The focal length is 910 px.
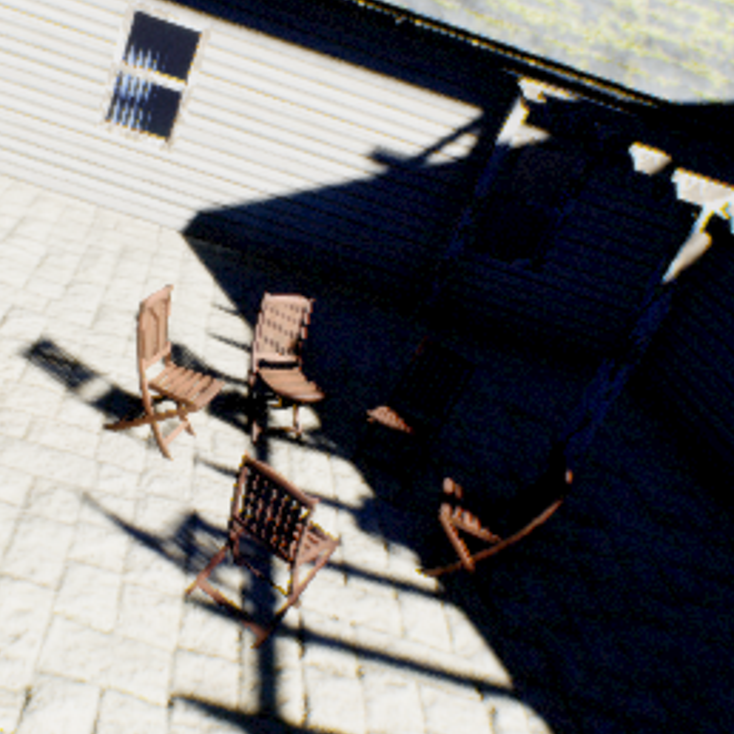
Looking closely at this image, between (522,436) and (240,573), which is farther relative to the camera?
(522,436)

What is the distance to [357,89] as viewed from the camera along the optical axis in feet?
36.4

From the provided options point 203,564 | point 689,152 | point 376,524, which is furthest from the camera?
point 689,152

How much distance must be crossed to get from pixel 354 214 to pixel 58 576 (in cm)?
740

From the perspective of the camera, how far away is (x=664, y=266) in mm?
7188

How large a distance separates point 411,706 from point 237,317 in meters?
5.20

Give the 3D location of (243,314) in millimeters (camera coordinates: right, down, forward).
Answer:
(-1433, -601, 10034)

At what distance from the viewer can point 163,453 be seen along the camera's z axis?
273 inches

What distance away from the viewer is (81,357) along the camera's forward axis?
7762 millimetres

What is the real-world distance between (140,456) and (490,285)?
6.77 meters

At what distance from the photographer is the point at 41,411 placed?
6.79 meters

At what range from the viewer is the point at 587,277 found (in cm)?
1259

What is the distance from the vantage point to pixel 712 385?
11.7m

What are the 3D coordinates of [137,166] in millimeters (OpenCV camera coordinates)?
(-2941, -2559, 11125)

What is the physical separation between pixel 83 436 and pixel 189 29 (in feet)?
20.4

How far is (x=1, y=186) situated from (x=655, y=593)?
835cm

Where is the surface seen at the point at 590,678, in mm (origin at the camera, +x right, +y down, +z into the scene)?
(1466, 2144, 6792)

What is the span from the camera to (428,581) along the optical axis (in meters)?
6.99

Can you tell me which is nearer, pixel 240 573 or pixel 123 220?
pixel 240 573

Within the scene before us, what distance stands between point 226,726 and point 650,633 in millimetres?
3959

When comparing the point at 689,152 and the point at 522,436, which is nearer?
the point at 689,152

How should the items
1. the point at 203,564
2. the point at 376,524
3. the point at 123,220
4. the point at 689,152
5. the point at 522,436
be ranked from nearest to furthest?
the point at 203,564 → the point at 376,524 → the point at 689,152 → the point at 522,436 → the point at 123,220

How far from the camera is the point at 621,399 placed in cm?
1237
